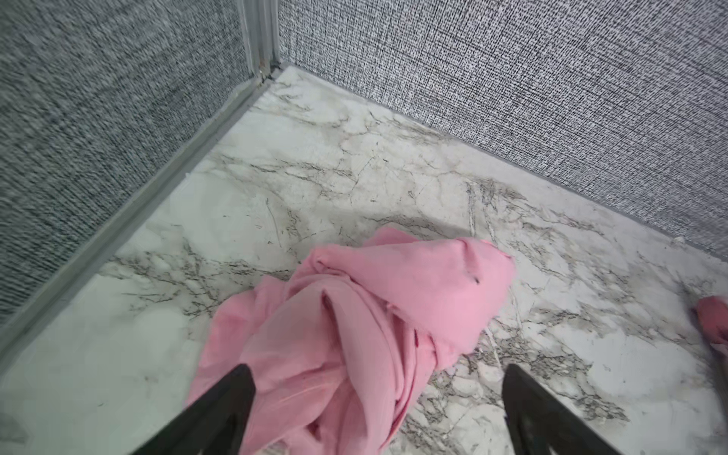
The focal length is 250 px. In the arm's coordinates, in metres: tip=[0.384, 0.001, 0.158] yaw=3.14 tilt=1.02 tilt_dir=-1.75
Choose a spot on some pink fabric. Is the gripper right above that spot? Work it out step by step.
Pink fabric: pixel (342, 338)
Where the gripper would land: (337, 386)
Gap right in the picture ≈ 0.000 m
Gap up in the picture ≈ 0.025 m
Picture right, in the arm's axes = (cos(yaw), sin(yaw)) = (cos(3.14), sin(3.14)) = (-1.000, 0.002)
Picture up, in the arm's axes = (-sin(yaw), cos(yaw)) = (-0.002, -1.000)
Move = gap right × picture right + gap up × picture up = 0.000 × (-1.000, 0.002) + 0.025 × (-0.002, -1.000) = (0.000, -0.025) m
Goal = tip + move = (0.384, 0.001) + (0.000, -0.025) = (0.384, -0.024) m
Length of the move = √(0.000² + (-0.025)²) = 0.025 m
Lined up (within 0.02 m)? 0.025 ≥ 0.02, so no
